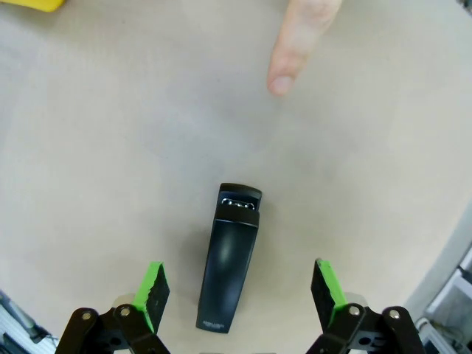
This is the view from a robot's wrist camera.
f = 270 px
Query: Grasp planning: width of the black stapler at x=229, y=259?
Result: The breadth of the black stapler at x=229, y=259 is about 2.7 cm.
